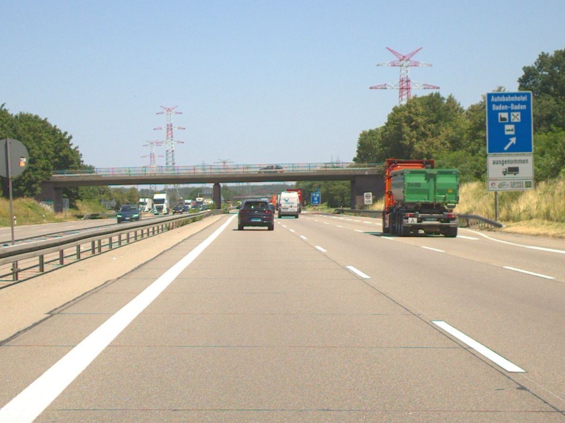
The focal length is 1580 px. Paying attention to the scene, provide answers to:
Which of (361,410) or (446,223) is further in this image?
(446,223)

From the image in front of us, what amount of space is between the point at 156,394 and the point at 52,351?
3720 millimetres

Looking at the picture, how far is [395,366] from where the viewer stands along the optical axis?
48.1 feet

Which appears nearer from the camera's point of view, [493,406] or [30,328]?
[493,406]

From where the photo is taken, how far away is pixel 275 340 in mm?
17366

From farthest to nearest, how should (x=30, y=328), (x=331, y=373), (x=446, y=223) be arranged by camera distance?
(x=446, y=223) → (x=30, y=328) → (x=331, y=373)

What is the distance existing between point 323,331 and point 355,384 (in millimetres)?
5298

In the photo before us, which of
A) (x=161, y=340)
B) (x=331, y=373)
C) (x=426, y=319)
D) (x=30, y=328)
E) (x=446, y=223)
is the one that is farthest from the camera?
(x=446, y=223)

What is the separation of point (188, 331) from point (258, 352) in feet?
8.17

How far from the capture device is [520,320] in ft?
66.7

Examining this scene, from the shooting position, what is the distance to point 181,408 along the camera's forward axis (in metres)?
11.6

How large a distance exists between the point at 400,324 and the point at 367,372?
572 cm

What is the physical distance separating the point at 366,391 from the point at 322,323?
269 inches

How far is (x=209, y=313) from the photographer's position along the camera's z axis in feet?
68.8

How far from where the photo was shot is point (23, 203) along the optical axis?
30651 mm

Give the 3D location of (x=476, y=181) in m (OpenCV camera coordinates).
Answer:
(8.78, -1.32, 71.63)

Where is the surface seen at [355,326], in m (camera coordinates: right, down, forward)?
(0.90, 1.40, 19.35)

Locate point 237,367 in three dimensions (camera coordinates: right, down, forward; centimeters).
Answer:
(-41, 142, 1441)

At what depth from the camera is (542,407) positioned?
11880 mm

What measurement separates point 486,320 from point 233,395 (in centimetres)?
837

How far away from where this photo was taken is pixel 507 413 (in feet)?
37.4

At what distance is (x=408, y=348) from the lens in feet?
54.4

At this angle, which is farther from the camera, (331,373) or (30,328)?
(30,328)
